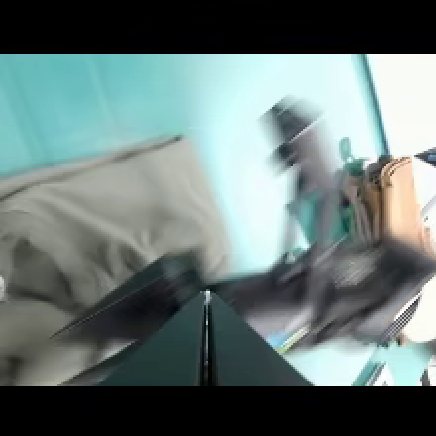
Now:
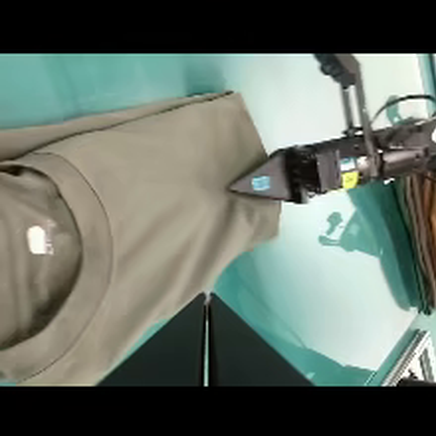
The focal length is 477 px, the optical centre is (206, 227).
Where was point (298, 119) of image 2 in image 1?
[250, 161]
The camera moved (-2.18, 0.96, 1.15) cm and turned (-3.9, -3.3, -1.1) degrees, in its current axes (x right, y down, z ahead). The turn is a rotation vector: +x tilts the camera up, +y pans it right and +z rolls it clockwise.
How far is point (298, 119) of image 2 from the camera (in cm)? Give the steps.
Match in image 1: (250, 161)
Lens distortion: small
Without the rotation = (250, 161) rotated by (3.9, 3.3, 1.1) degrees = (280, 128)
Shift in x = 280 - 298 = -18 px
Pixels from centre = 280 - 206 = 74 px
Depth = (focal length * move right - pixels from centre * move ahead) / shift = (477 * (-2.18) - 74 * 1.15) / (-18) = (-1039.86 - 85.1) / (-18) = -1124.96 / (-18) = 62.5 cm
